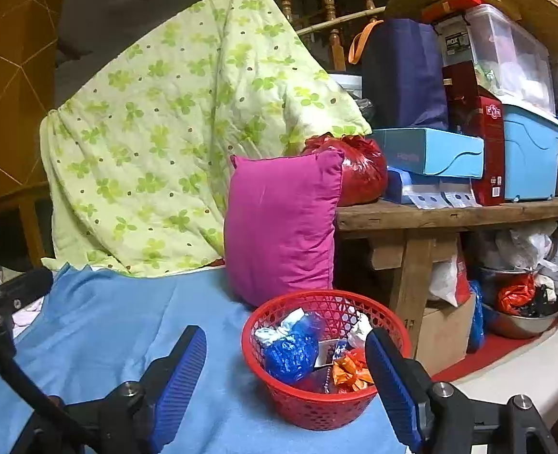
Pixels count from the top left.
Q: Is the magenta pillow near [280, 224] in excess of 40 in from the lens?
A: no
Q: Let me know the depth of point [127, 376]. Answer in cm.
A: 46.1 cm
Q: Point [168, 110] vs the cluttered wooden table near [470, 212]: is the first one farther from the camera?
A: yes
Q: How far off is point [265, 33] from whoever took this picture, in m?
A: 1.054 m
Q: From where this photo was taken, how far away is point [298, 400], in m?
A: 0.316 m
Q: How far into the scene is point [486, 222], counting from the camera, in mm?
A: 661 mm
